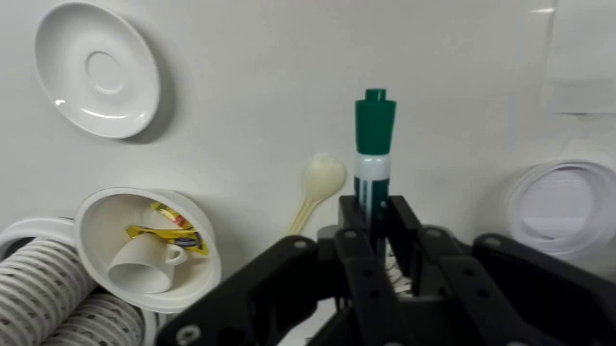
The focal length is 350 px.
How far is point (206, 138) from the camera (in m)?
0.353
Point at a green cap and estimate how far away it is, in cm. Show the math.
Location: (375, 109)
Endpoints: (375, 89), (375, 154)
Apparent size = 154 - 89 = 65 px
Actual size ~ 2.8 cm
Distance = focal length * actual size / apparent size = 350 * 2.8 / 65 = 15.1 cm
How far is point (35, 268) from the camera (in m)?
0.359
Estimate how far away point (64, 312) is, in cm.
36.8
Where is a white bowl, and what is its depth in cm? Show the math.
Location: (116, 208)
Endpoints: (76, 245), (218, 255)
Apparent size = sqrt((218 - 76)**2 + (255 - 245)**2) = 142 px
Actual size ~ 14.7 cm
Distance = focal length * actual size / apparent size = 350 * 14.7 / 142 = 36.2 cm
